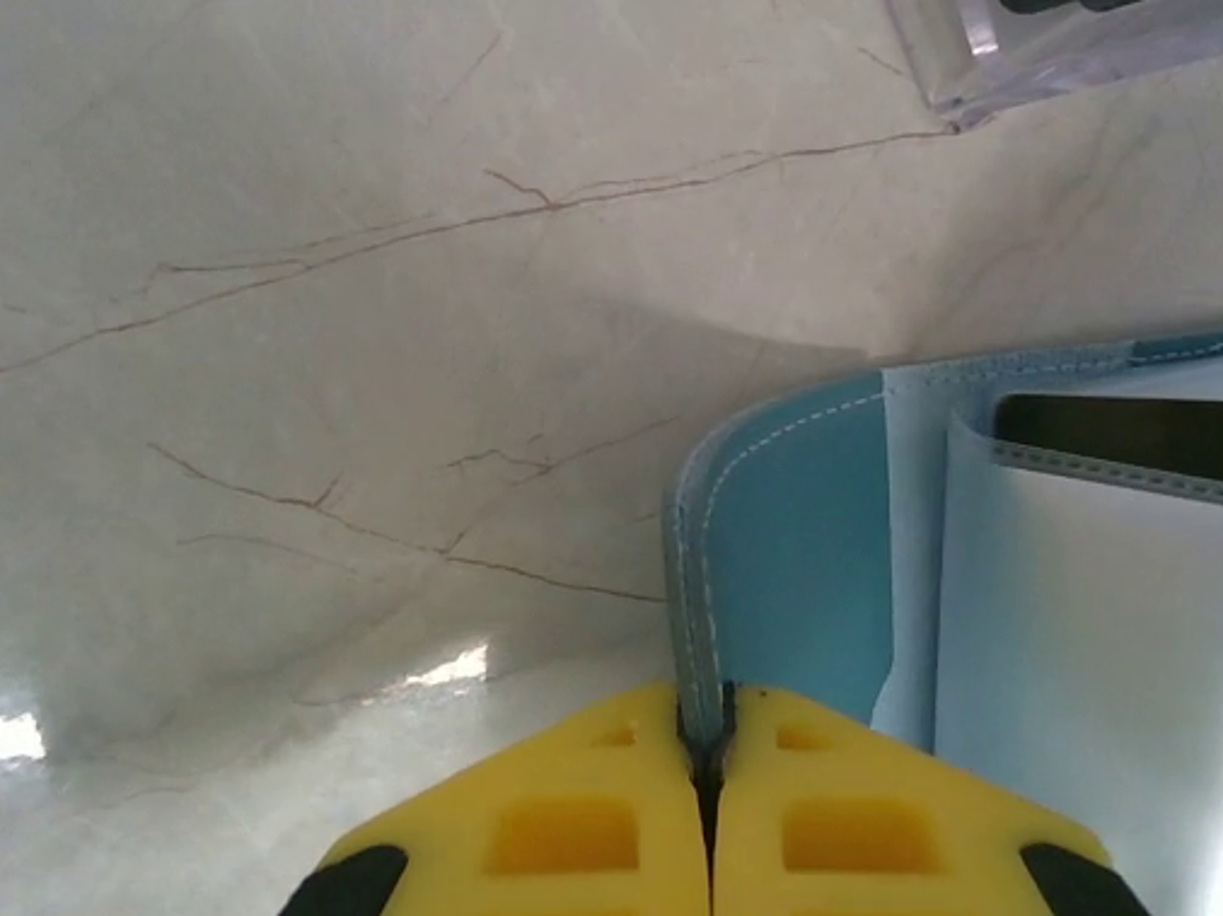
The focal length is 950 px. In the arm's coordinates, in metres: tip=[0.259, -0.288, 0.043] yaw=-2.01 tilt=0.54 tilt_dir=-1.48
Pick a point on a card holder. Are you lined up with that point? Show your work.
Card holder: pixel (796, 552)
Spot straight below the gripper: (612, 638)
Error right in the image ≈ 0.022 m
Error up in the image ≈ 0.009 m
Image right, in the arm's axes = (cos(yaw), sin(yaw)) = (cos(-2.01), sin(-2.01)) = (-0.425, -0.905)
Image up, in the arm's axes = (-sin(yaw), cos(yaw)) = (0.905, -0.425)
Move = error right * image right + error up * image up = 0.022 * (-0.425, -0.905) + 0.009 * (0.905, -0.425) = (-0.001, -0.024) m
New position = tip + move = (0.259, -0.288) + (-0.001, -0.024) = (0.258, -0.312) m
Length of the move = sqrt((-0.001)^2 + (-0.024)^2) = 0.024 m
Lined up (within 0.02 m)? 0.024 >= 0.02, so no
